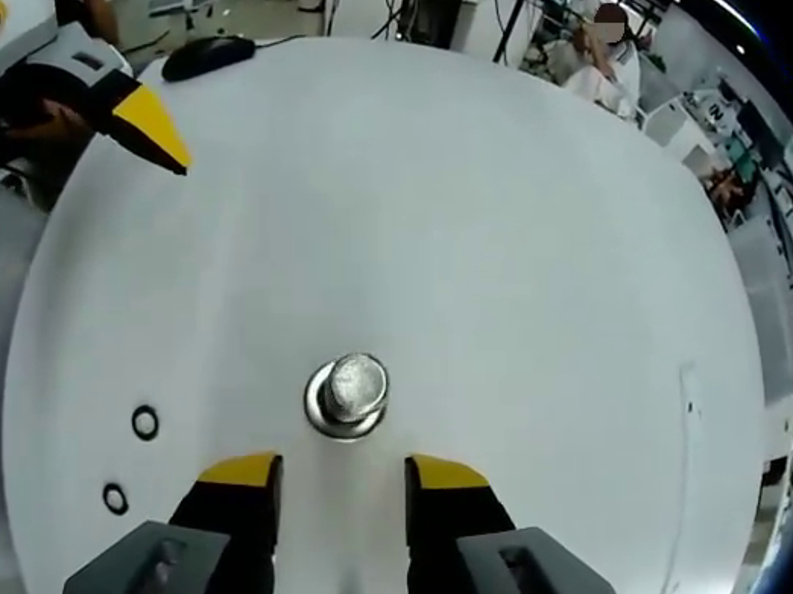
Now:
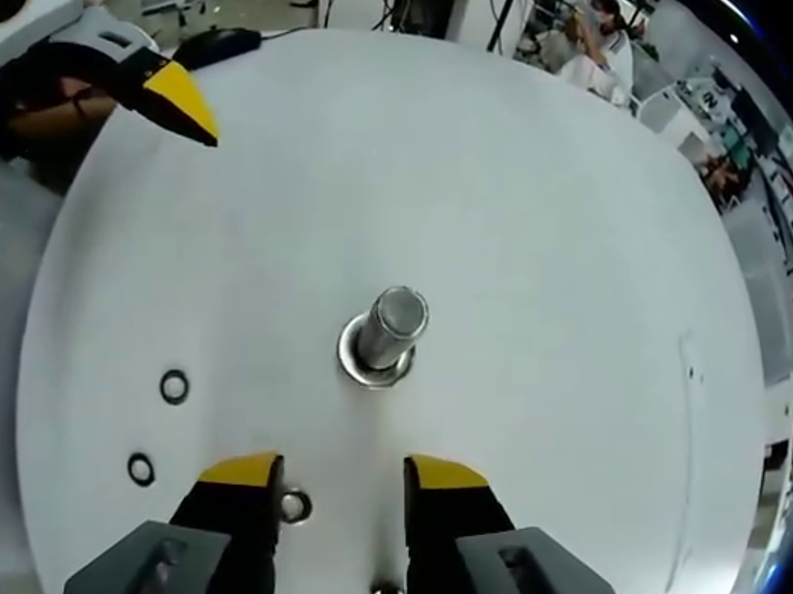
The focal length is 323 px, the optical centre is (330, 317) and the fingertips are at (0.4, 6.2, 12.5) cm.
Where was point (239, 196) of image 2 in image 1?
[220, 223]
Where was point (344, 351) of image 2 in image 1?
[312, 402]
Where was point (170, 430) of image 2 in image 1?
[142, 464]
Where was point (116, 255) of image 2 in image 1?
[95, 281]
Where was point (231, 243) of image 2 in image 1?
[209, 274]
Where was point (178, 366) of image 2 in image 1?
[149, 403]
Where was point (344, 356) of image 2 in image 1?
[312, 406]
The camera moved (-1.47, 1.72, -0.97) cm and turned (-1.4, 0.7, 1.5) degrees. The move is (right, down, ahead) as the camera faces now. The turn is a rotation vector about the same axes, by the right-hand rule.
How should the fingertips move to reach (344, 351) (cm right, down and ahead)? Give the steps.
Match in image 1: (312, 402)
Lens distortion: small
With the camera's turn undone = (312, 402) rotated by (1.4, -0.7, -1.5) degrees = (310, 394)
Parallax in y = 394 - 351 = 43 px
Pixels from centre = 394 - 317 = 77 px
Depth = (focal length * move down - pixels from centre * move ahead) / parallax = (323 * 1.72 - 77 * (-0.97)) / 43 = (555.56 - (-74.69)) / 43 = 630.25 / 43 = 14.7 cm
Right of the camera = (x - centre x) * depth / focal length = (344 - 330) * 14.7 / 323 = 0.6 cm
Down from the camera = (y - centre y) * depth / focal length = (351 - 317) * 14.7 / 323 = 1.5 cm
From the fingertips = (right, down, depth) - fingertips = (0.6, 1.5, 14.7) - (0.4, 6.2, 12.5) = (0.2, -4.7, 2.2) cm
Between the fingers? no
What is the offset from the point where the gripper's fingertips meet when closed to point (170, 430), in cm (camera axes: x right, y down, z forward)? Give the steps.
Match in image 1: (142, 464)
Lens distortion: too large to triangulate
Depth by eye: about 14.6 cm
Right of the camera: about -8.3 cm
Down from the camera: about 5.9 cm
From the fingertips = (right, down, depth) - fingertips = (-8.3, 5.9, 14.6) - (0.4, 6.2, 12.5) = (-8.7, -0.3, 2.1) cm
Between the fingers? no
